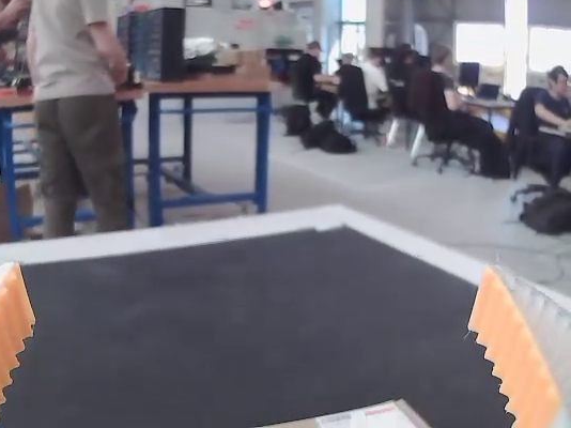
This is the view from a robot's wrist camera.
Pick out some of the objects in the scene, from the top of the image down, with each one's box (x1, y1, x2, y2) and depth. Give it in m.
1. cardboard box: [237, 50, 271, 79], 3.412 m
2. black monitor: [458, 62, 480, 89], 6.238 m
3. black office chair: [408, 70, 476, 174], 5.335 m
4. blue metal workbench: [146, 78, 272, 226], 3.314 m
5. black office chair: [386, 79, 417, 150], 5.975 m
6. laptop: [476, 83, 501, 101], 6.068 m
7. black bag: [283, 105, 312, 137], 7.374 m
8. black bag: [300, 120, 357, 154], 6.787 m
9. black bag: [520, 188, 571, 235], 3.773 m

